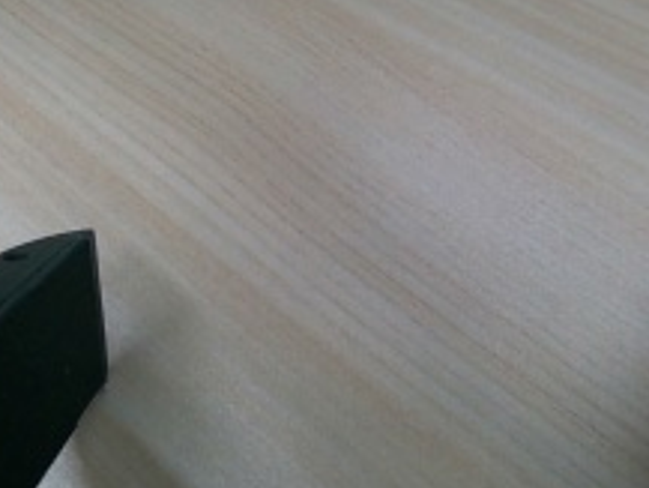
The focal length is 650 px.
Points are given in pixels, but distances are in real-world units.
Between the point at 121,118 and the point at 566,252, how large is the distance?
0.083 meters

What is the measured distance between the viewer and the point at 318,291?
0.107 m

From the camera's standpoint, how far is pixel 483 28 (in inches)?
5.01

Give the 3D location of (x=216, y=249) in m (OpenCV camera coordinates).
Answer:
(-0.018, 0.001, 0.110)

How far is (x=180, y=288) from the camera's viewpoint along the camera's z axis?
10.8 centimetres

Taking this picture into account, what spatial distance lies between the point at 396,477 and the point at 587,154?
6.5 cm

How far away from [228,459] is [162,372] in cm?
1.7

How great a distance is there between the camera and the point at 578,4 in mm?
129

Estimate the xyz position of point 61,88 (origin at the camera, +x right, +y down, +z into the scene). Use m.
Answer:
(-0.050, -0.030, 0.124)

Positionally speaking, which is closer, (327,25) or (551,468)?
(551,468)

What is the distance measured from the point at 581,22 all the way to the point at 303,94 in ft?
0.192

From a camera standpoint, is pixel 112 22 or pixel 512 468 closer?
pixel 512 468

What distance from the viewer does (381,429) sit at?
9.8cm

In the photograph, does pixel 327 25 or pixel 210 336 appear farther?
pixel 327 25

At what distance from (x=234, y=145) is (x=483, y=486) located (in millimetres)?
70

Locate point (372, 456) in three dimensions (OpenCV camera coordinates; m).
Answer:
(0.007, 0.031, 0.097)

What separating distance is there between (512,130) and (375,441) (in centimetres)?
6.0

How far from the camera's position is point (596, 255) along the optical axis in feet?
0.353

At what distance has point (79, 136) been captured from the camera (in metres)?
0.120

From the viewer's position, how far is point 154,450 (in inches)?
3.88

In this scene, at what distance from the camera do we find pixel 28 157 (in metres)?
0.119
